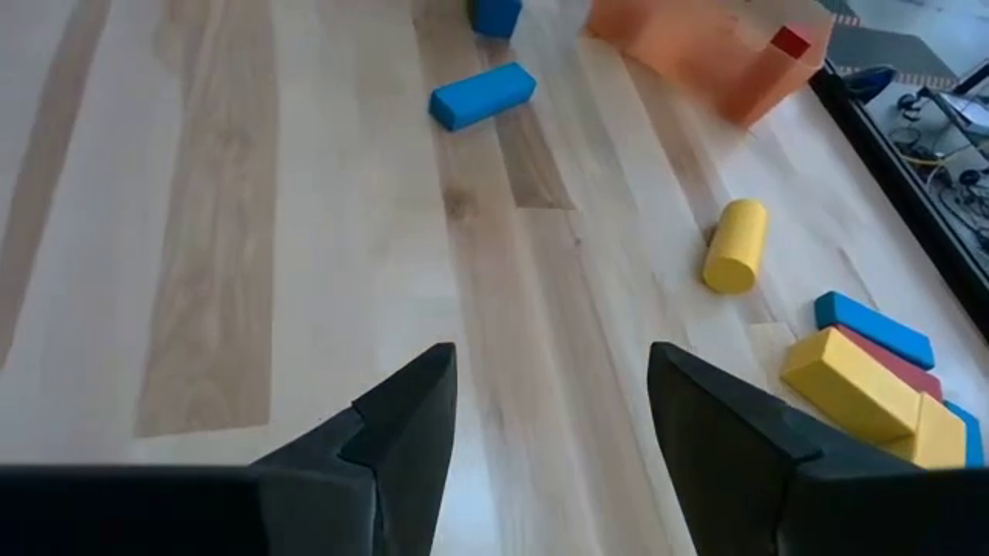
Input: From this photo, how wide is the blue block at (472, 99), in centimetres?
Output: About 2.7 centimetres
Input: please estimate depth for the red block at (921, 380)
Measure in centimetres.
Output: About 30.7 centimetres
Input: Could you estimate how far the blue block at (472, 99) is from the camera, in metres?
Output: About 0.315 metres
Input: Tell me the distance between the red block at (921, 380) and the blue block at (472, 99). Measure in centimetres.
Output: About 33.0 centimetres
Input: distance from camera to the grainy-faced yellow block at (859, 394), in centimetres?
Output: About 26.8 centimetres
